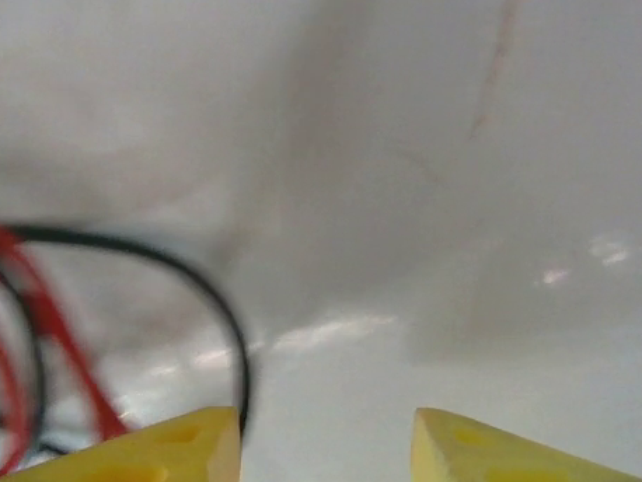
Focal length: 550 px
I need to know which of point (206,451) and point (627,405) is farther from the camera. point (627,405)
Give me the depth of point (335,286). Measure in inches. 4.1 in
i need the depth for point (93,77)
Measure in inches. 3.7 in
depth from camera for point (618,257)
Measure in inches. 3.8 in
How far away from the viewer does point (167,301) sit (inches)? 4.3 in
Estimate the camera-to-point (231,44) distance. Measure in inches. 3.5 in
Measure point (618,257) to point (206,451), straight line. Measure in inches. 3.0 in
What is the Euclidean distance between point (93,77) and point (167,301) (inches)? 1.7 in
